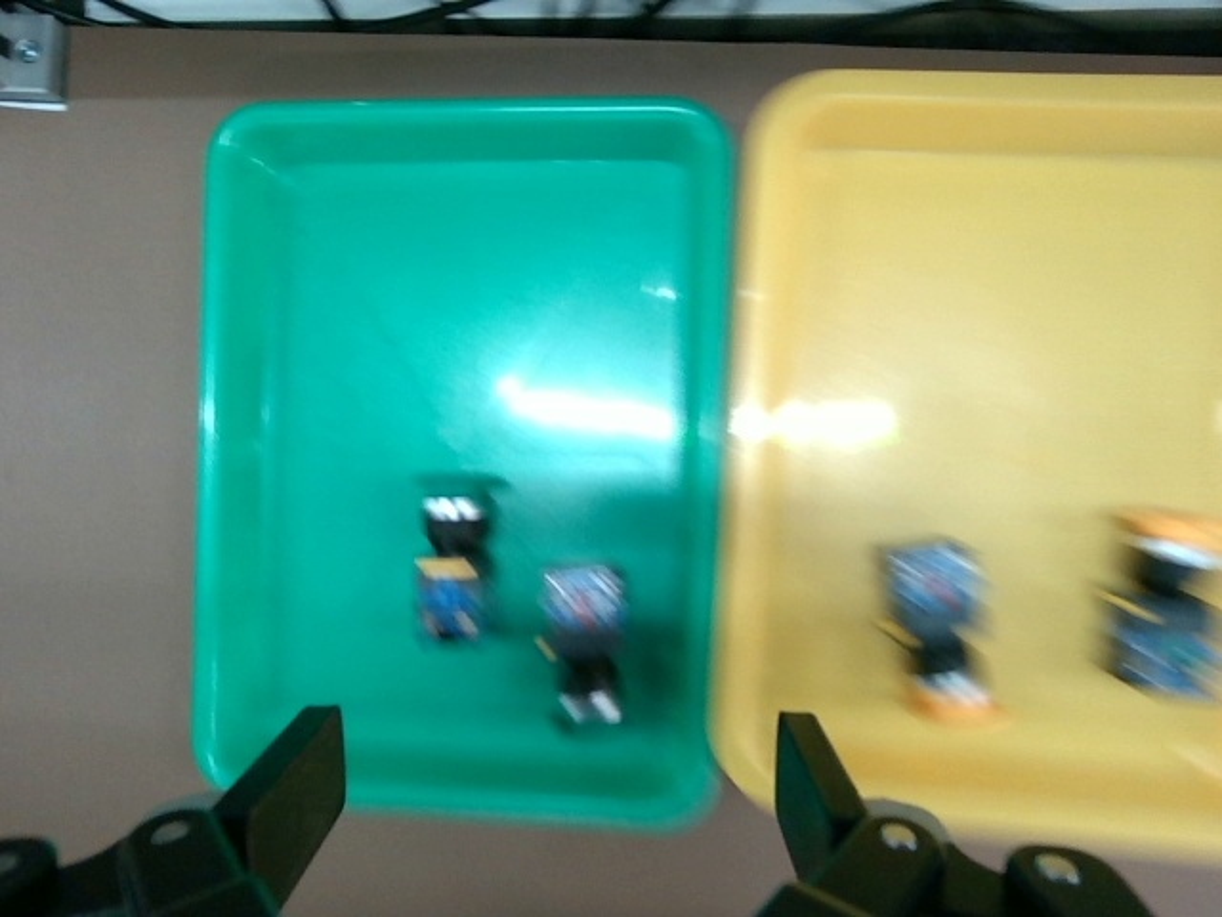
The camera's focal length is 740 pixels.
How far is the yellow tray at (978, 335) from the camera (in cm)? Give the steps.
Real size ≈ 33.8 cm
Edges: (966, 831), (981, 74)
Size in pixels = √((981 - 966)² + (831 - 74)²) = 757 px
Distance from the camera = focal length · real size / size in pixels = 740 · 33.8 / 757 = 33.0 cm
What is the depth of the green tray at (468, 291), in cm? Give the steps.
Real size ≈ 33.5 cm
Edges: (452, 811), (471, 102)
Size in pixels = √((471 - 452)² + (811 - 102)²) = 709 px
Distance from the camera = focal length · real size / size in pixels = 740 · 33.5 / 709 = 35.0 cm
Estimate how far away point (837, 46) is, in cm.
35.7
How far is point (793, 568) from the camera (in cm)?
35.9
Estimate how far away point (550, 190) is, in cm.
36.7
